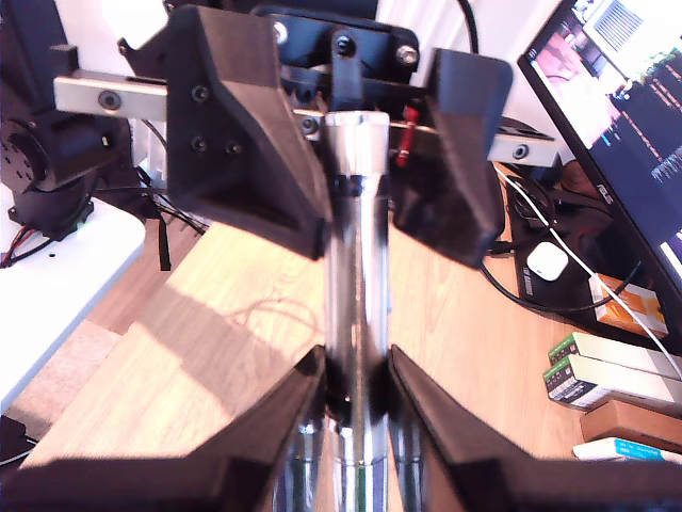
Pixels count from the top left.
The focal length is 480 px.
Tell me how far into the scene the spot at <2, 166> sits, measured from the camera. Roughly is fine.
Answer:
16 inches
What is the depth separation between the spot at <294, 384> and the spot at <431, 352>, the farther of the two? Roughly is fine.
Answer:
17 inches
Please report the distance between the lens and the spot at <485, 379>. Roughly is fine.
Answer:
22 inches
